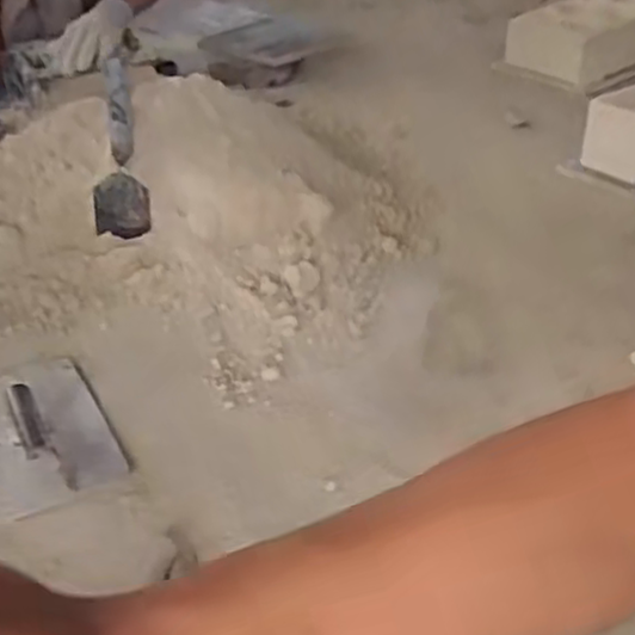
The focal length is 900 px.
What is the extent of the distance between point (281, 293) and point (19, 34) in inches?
38.39

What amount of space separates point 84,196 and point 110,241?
65mm

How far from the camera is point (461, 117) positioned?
170.8cm

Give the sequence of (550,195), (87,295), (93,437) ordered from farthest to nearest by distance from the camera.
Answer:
(550,195), (87,295), (93,437)

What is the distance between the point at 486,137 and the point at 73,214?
2.580 ft

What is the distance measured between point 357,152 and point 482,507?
1142 millimetres

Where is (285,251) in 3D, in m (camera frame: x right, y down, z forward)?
(-0.040, -0.084, 1.131)

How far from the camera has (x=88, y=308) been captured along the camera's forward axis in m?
1.089

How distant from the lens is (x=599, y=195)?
1.333 metres

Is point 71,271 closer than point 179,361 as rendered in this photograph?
No

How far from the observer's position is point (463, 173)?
1.441 meters

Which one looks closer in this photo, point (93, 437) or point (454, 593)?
point (454, 593)

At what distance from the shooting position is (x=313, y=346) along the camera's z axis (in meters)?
1.024

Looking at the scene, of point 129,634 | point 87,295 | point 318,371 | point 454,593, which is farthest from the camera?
point 87,295

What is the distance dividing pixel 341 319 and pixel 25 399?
39.4cm

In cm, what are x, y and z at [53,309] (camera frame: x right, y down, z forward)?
(-32.1, -0.9, 109.0)

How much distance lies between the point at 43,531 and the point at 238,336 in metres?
0.343

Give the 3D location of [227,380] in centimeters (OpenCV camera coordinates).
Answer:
(-9.7, 6.7, 96.4)

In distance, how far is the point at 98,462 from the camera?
0.832 m

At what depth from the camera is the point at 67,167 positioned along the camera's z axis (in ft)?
3.727

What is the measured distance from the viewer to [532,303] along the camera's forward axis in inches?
43.91

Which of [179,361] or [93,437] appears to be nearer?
[93,437]

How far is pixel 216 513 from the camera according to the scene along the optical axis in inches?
31.15
